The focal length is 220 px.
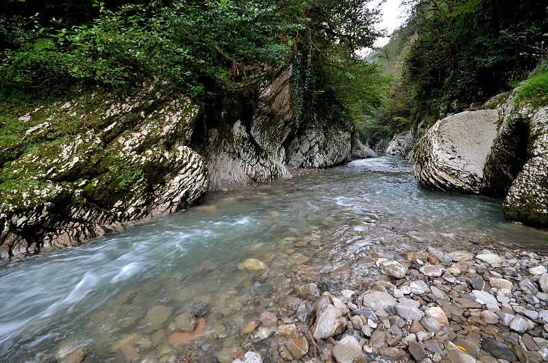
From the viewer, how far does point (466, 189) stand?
5.67 metres

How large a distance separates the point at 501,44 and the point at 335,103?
8.66 metres

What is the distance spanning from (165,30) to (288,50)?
14.1ft

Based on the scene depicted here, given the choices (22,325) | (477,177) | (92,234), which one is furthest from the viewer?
(477,177)

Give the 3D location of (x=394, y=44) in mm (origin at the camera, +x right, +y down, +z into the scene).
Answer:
(18158, -20524, 32969)

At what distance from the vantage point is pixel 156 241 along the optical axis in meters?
3.64

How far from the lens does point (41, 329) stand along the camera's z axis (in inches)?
76.2

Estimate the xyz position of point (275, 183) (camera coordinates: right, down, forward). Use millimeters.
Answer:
(68, 68, 8711)

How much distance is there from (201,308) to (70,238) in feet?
9.63

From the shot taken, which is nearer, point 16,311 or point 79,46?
point 16,311

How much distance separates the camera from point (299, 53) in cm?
955

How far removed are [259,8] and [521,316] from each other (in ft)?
25.2

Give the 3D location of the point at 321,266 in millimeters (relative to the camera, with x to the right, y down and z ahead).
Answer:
(584, 1037, 2691)

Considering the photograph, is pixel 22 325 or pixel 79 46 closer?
pixel 22 325

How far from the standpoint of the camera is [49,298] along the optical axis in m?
2.39

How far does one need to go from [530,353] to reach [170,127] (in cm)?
607

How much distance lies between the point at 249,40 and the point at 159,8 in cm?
258

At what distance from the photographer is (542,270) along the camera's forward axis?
2.20 meters

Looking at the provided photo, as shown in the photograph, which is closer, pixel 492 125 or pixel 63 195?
pixel 63 195

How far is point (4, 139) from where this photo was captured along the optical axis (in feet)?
11.4

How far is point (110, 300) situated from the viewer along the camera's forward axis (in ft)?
7.47

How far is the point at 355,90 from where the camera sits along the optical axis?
13.5m

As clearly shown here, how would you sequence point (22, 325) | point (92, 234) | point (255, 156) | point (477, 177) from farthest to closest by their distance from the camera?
point (255, 156) > point (477, 177) > point (92, 234) > point (22, 325)
